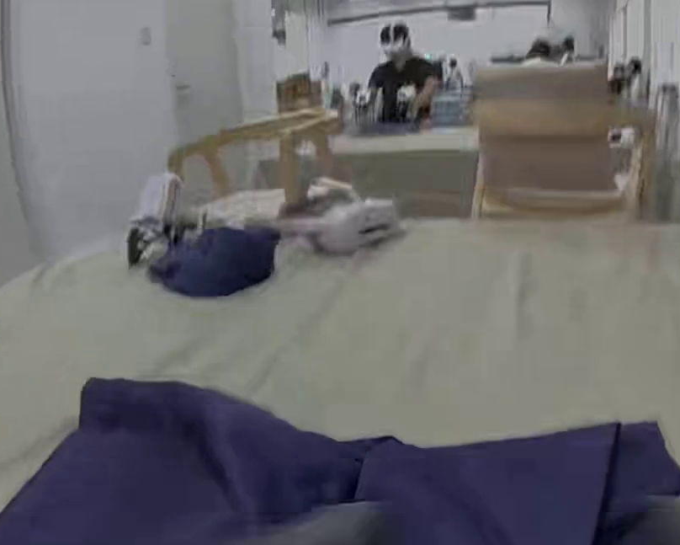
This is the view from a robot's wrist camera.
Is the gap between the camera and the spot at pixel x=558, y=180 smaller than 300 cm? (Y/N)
Y

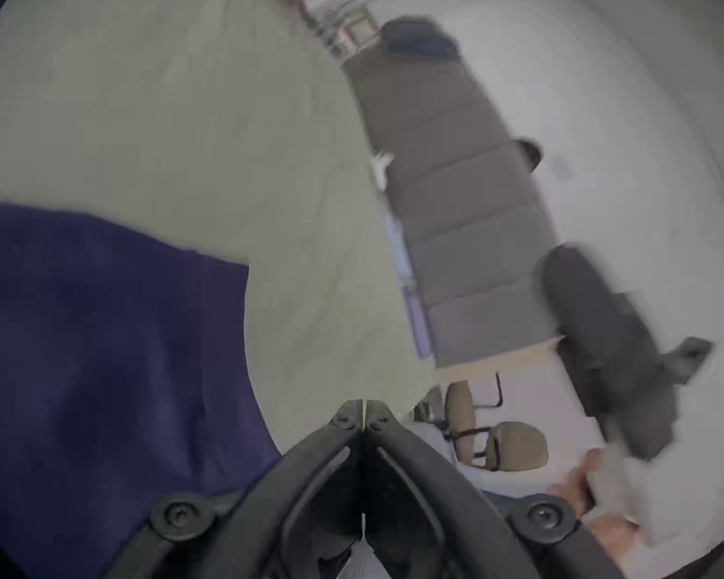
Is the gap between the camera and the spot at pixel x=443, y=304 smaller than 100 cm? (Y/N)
Y

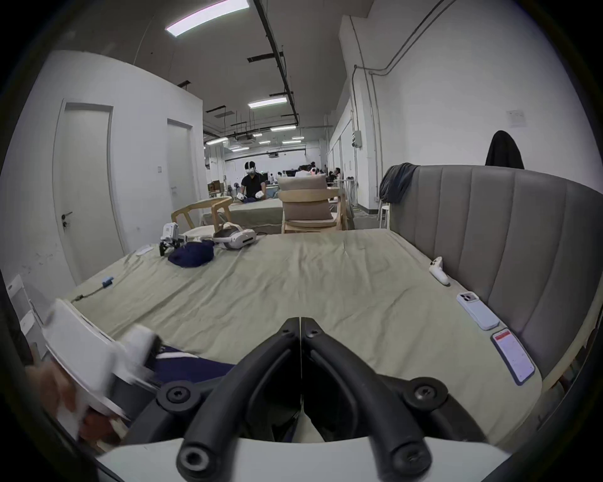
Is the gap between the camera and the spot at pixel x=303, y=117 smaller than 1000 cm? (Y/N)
Y

